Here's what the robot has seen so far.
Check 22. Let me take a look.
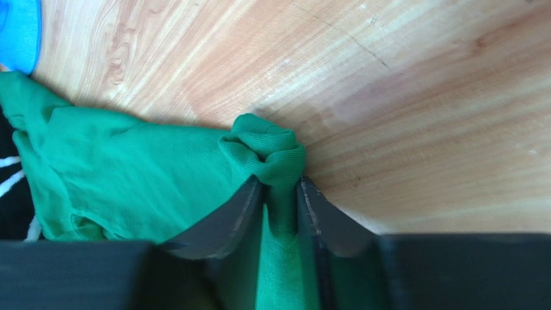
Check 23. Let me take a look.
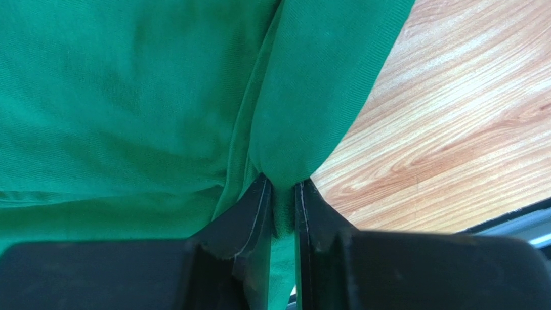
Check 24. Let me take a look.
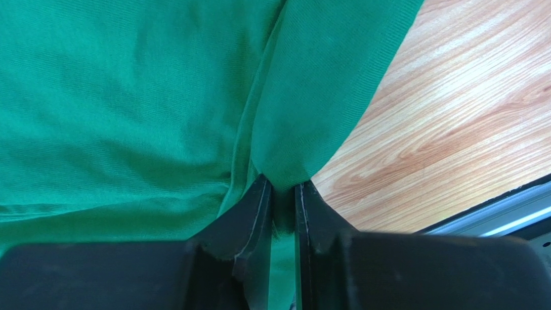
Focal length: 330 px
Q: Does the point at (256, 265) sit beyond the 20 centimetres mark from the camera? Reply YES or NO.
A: NO
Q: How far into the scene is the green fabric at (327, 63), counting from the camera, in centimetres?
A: 12.1 centimetres
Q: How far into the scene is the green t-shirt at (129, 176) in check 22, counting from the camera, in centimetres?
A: 25.8 centimetres
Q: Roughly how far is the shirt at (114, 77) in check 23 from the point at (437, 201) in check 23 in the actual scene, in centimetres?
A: 18.4 centimetres
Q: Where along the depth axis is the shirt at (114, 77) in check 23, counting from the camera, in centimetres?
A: 13.3 centimetres
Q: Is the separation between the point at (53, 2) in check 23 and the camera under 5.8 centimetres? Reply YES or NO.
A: NO
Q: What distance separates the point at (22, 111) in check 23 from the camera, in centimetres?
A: 13.9 centimetres
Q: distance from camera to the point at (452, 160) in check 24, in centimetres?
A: 18.4 centimetres
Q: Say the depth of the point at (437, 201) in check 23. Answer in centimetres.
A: 19.4 centimetres
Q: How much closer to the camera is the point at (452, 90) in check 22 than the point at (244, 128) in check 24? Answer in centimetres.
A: 4.7 centimetres
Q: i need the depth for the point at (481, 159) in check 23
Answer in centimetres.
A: 17.7 centimetres
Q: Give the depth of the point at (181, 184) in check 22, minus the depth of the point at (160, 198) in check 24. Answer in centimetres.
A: 4.9 centimetres
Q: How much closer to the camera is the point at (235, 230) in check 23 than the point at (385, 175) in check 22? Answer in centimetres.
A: 3.9 centimetres
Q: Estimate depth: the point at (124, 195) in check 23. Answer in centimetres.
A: 16.6 centimetres
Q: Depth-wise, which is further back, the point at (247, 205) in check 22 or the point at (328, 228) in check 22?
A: the point at (247, 205) in check 22
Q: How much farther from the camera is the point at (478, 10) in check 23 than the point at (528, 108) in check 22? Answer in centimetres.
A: 4.3 centimetres
